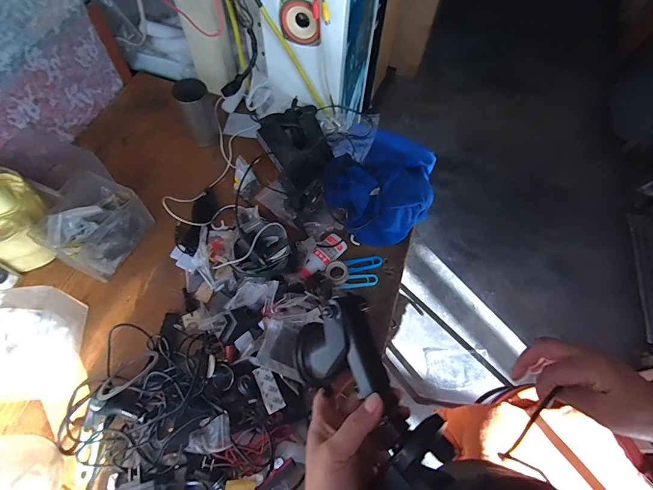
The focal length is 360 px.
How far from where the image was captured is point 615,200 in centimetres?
145.7

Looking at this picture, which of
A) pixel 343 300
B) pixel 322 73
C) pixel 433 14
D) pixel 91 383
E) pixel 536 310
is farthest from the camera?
pixel 433 14

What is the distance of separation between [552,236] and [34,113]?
1.68 m

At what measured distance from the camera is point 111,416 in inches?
19.25

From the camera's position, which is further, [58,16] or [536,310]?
[536,310]

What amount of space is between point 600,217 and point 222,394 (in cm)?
167.6

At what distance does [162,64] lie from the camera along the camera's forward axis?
33.07 inches

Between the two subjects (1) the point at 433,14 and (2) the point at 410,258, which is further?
(1) the point at 433,14

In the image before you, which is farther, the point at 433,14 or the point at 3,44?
the point at 433,14

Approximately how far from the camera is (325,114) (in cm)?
74.5

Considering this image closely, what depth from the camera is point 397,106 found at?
1.92 metres

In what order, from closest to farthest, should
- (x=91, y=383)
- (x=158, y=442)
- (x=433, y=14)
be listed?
(x=158, y=442)
(x=91, y=383)
(x=433, y=14)

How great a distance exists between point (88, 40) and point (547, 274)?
5.275 ft

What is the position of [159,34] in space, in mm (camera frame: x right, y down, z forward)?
(-362, -456, 777)

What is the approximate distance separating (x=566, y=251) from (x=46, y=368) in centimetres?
166.3

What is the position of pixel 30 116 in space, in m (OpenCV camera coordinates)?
(-0.519, -0.226, 0.630)

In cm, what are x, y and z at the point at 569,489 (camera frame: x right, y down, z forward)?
(49.0, 49.3, 72.2)

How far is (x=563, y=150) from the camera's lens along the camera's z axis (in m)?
1.67

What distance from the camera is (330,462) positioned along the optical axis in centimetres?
27.7

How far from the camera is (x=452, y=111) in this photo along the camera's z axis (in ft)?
5.99

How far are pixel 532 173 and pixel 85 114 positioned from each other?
1750 mm

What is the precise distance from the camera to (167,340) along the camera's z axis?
53.9cm

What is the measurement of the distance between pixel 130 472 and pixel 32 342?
22.8 cm
